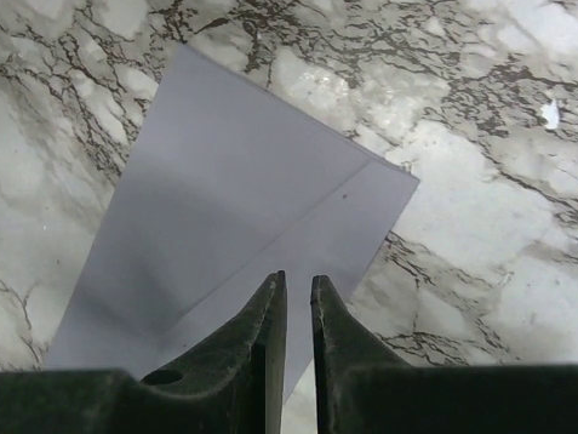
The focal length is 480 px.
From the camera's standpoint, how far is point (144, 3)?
201 millimetres

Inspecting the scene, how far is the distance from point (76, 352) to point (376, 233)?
158mm

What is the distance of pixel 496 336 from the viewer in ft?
0.544

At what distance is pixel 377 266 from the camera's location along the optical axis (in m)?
0.178

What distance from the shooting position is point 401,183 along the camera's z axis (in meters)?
0.172

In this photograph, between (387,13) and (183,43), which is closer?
(387,13)

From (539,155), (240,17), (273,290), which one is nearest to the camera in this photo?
(273,290)

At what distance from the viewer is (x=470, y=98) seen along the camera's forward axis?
0.161 meters

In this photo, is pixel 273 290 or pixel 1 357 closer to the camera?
pixel 273 290

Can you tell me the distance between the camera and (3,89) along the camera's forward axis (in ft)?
0.760

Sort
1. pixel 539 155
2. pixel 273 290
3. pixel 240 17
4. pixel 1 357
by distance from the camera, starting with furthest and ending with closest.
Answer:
pixel 1 357 > pixel 240 17 > pixel 539 155 > pixel 273 290

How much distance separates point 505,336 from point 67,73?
21.3cm

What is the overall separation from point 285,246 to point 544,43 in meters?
0.117

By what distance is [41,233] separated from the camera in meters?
0.233

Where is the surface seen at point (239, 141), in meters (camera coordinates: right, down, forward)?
(-0.020, -0.030, 0.192)

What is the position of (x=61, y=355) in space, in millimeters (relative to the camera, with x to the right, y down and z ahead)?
(-112, 68, 237)

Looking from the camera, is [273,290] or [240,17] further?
[240,17]

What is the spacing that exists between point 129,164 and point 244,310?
124 millimetres

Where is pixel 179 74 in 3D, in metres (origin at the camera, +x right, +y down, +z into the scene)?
(-0.045, -0.058, 0.198)

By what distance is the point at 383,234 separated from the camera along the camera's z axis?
17.6 cm

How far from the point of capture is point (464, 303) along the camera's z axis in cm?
16.8
